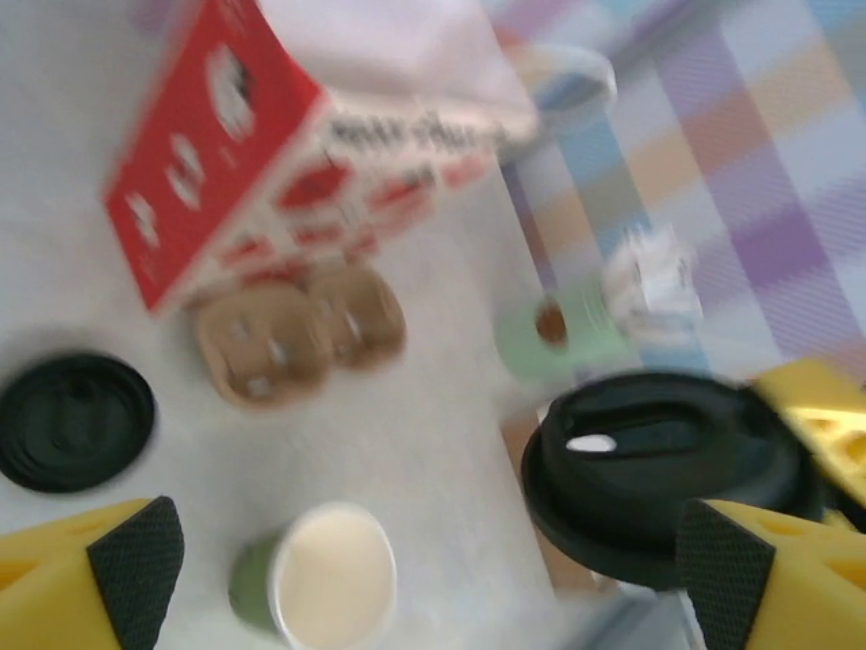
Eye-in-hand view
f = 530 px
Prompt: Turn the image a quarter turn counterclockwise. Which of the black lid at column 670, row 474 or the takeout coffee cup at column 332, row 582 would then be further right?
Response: The takeout coffee cup.

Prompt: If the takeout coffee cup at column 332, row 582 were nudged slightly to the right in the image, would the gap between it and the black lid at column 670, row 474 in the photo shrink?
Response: Yes.

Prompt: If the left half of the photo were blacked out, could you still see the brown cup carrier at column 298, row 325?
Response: No.

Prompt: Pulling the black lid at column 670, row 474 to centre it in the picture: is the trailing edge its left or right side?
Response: Right.

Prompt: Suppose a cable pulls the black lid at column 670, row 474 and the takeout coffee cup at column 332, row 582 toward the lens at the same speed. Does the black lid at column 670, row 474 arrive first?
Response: Yes.

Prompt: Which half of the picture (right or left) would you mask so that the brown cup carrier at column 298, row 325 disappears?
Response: Left.

